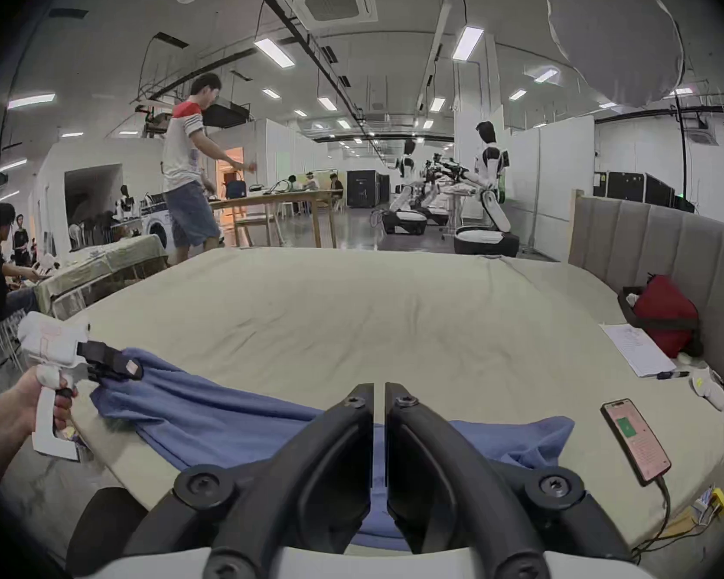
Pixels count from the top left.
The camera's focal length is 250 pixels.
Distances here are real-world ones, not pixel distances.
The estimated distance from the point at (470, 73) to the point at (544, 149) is 376.2 centimetres.
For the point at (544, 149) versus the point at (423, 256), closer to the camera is the point at (423, 256).
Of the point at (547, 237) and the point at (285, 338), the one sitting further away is the point at (547, 237).
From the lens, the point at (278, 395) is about 33.3 centimetres away.
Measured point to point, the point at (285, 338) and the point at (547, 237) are 325.6 centimetres apart.
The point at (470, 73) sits 393.1 centimetres from the camera.
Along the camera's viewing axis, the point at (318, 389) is 35.0 centimetres out.
